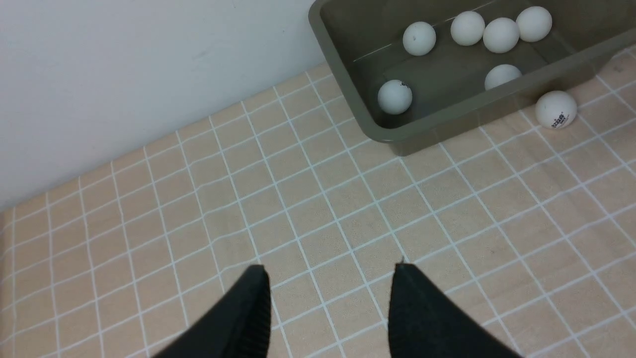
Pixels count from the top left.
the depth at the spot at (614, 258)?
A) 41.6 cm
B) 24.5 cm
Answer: A) 41.6 cm
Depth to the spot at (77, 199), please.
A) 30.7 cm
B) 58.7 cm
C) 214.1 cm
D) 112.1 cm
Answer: B) 58.7 cm
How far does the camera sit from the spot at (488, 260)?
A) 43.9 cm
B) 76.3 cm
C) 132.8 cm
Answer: A) 43.9 cm
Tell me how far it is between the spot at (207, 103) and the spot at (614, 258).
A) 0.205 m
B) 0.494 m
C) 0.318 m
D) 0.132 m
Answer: B) 0.494 m
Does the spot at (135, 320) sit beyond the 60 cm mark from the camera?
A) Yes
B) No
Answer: B) No
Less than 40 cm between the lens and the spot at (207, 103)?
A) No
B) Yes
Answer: A) No
